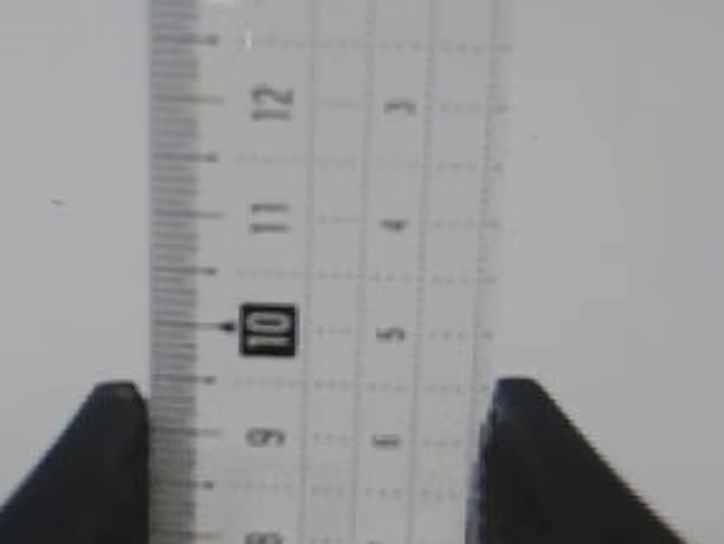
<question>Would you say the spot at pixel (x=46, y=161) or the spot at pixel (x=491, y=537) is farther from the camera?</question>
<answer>The spot at pixel (x=46, y=161).</answer>
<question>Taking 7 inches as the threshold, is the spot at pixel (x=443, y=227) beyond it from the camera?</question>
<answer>No.</answer>
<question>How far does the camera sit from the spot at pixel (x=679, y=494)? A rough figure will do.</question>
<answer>14 inches.</answer>
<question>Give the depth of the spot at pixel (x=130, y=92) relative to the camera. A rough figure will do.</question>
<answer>22 inches.</answer>
